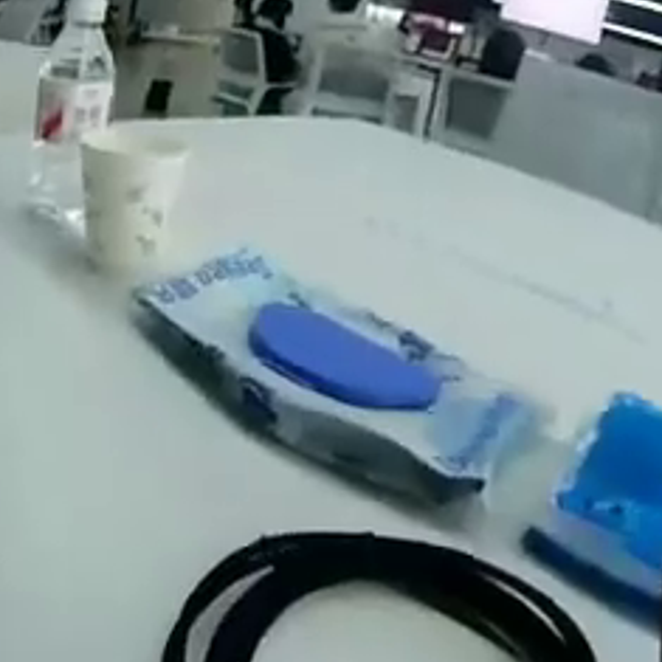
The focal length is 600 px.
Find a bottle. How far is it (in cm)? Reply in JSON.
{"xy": [74, 85], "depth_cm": 39.5}
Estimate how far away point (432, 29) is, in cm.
361.2
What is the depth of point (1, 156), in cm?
60.0
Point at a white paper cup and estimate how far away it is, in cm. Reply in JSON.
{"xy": [130, 170], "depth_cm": 35.9}
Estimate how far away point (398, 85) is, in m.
3.190
